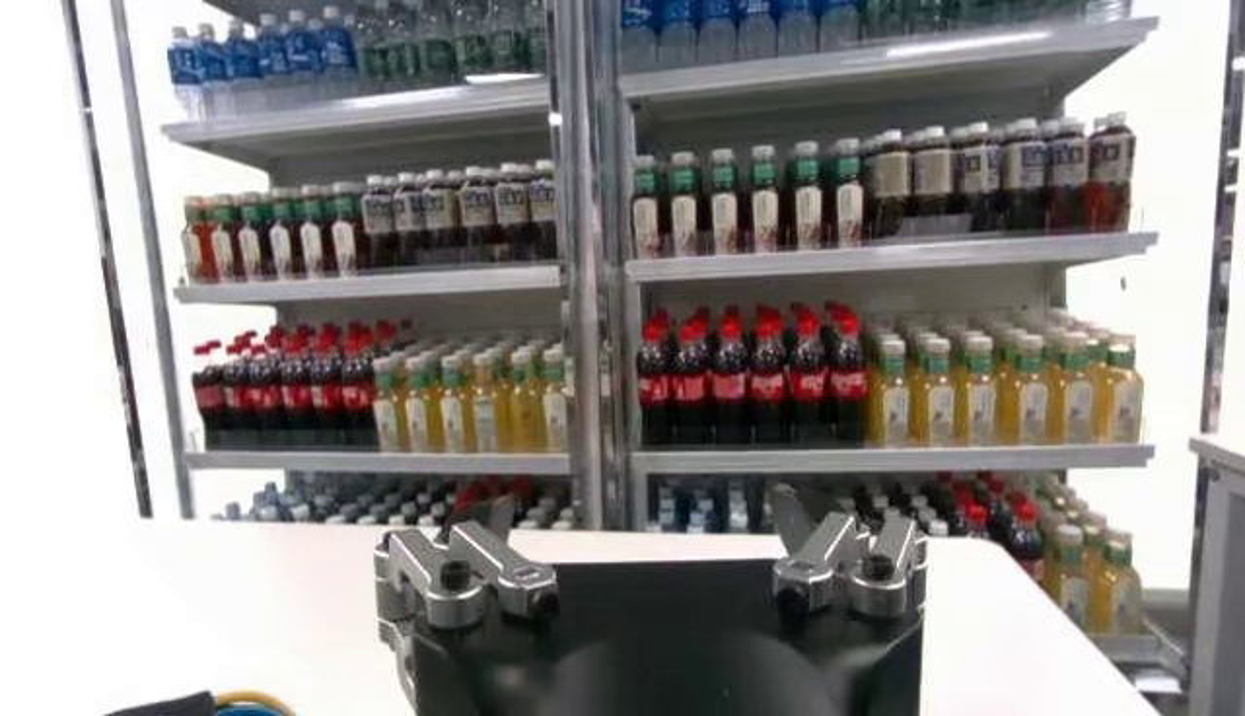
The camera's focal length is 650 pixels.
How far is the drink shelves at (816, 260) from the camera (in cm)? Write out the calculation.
True size: about 85.9 cm
Opposite edges: (627, 268), (1151, 246)
Apparent size = sqrt((1151 - 627)^2 + (268 - 246)^2) = 524 px
Distance from the camera = focal length * true size / apparent size = 650 * 85.9 / 524 = 106.6 cm
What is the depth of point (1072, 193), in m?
1.071
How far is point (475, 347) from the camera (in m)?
1.383
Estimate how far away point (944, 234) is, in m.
1.127
